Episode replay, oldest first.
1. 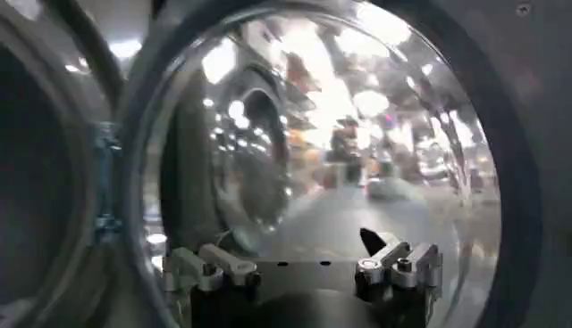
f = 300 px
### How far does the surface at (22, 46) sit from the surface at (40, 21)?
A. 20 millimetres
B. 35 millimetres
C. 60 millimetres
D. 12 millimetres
B

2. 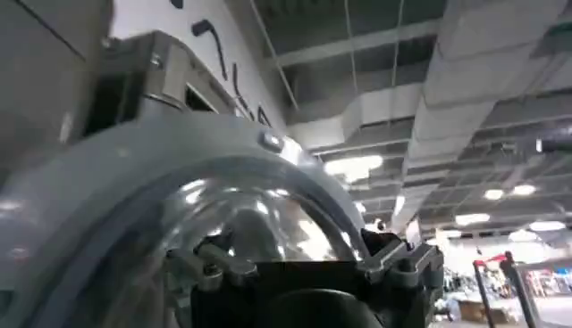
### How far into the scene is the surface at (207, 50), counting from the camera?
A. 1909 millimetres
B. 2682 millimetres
B

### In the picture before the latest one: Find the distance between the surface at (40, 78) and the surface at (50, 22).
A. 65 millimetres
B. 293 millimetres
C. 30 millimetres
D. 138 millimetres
A

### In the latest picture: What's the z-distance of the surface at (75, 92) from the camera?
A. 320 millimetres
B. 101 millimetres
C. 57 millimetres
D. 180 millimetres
A

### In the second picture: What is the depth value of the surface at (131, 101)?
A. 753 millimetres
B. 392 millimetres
B

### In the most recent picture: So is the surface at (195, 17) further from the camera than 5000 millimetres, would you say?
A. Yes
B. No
B

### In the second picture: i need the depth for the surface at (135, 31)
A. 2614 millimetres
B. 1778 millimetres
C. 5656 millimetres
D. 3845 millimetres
B

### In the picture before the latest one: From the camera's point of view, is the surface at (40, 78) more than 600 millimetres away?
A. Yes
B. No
B

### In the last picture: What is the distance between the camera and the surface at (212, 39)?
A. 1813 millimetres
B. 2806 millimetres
B

